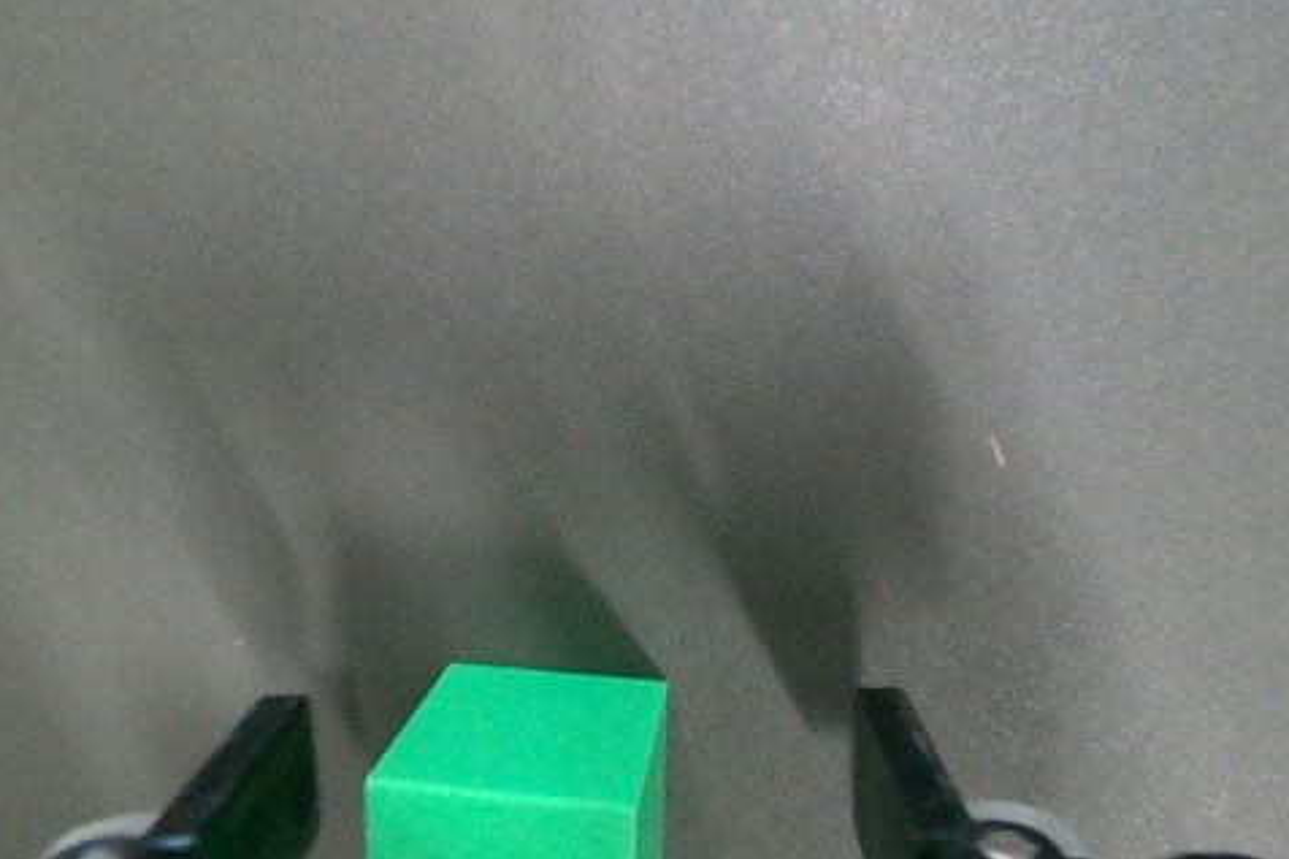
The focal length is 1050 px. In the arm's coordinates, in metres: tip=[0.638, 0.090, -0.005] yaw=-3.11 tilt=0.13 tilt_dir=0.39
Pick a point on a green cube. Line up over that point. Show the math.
Green cube: pixel (515, 838)
Going straight down, the gripper lands at: (587, 771)
Error right in the picture ~ -0.002 m
Error up in the picture ~ 0.010 m (measured parallel to the ground, though from here the point appears below the landing spot)
Picture right, in the arm's axes = (cos(yaw), sin(yaw)) = (cos(-3.11), sin(-3.11)) = (-1.000, -0.032)
Picture up, in the arm's axes = (-sin(yaw), cos(yaw)) = (0.032, -1.000)
Move = error right * picture right + error up * picture up = -0.002 * (-1.000, -0.032) + 0.010 * (0.032, -1.000) = (0.002, -0.010) m
New position = tip + move = (0.638, 0.090) + (0.002, -0.010) = (0.640, 0.080) m
Length of the move = sqrt(0.002**2 + (-0.010)**2) = 0.010 m
Lined up before moving (within 0.02 m)? 0.010 < 0.02, so yes
